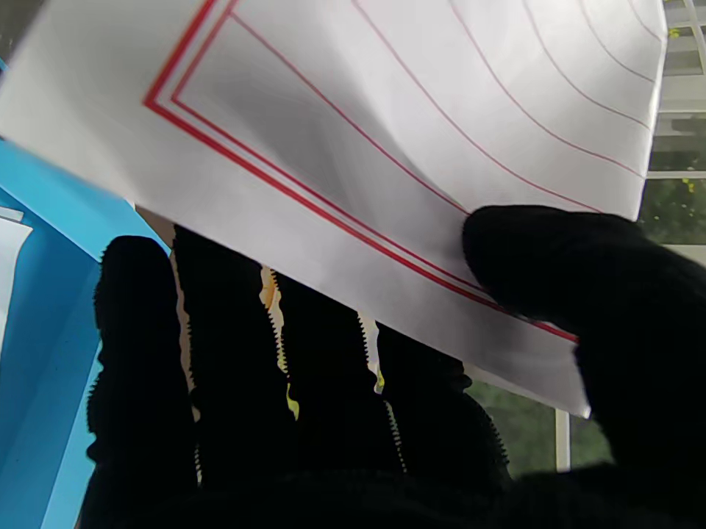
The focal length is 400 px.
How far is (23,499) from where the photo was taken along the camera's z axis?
0.207m

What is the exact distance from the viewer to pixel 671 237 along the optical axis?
0.486 m

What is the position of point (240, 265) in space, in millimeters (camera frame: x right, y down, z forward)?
(-28, 0, 99)

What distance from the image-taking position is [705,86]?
0.519 m

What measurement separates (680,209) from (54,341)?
2.096 ft

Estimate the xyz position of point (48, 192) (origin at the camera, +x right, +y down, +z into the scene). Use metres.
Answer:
(-0.155, -0.037, 0.195)

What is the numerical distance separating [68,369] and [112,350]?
201 millimetres

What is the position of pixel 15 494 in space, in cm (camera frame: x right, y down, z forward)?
(-18.7, 12.8, 21.1)

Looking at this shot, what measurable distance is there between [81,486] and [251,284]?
22.0cm

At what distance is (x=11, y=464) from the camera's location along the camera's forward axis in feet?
0.734

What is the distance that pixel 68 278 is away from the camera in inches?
10.72

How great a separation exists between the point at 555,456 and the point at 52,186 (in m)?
0.513

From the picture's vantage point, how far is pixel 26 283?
0.785 feet

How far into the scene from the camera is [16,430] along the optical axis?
0.235 metres

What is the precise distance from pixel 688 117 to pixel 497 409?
0.431m

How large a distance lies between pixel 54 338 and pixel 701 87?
29.22 inches

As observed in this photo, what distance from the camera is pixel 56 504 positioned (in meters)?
0.206

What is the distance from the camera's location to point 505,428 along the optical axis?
464mm
